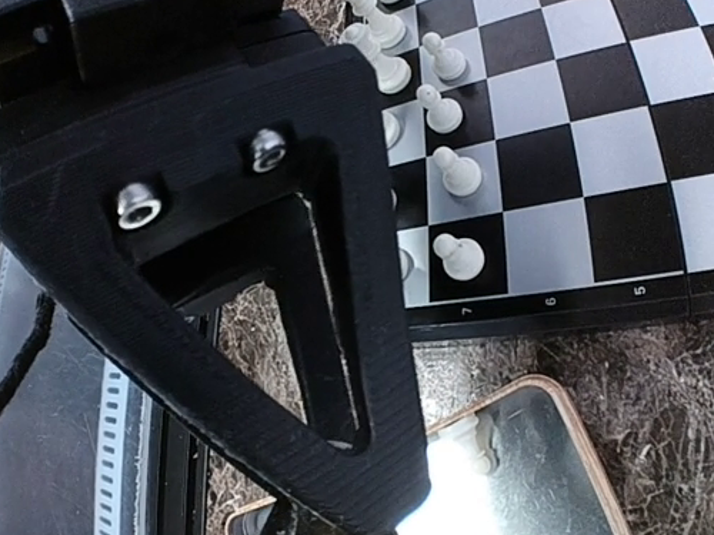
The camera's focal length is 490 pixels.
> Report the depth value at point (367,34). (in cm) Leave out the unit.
22.2
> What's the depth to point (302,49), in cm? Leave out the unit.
7.9
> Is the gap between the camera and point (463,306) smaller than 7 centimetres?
No.
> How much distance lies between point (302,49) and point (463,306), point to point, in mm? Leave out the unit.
123
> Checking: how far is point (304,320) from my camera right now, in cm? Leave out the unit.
10.5
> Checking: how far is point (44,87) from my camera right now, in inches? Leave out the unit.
2.4
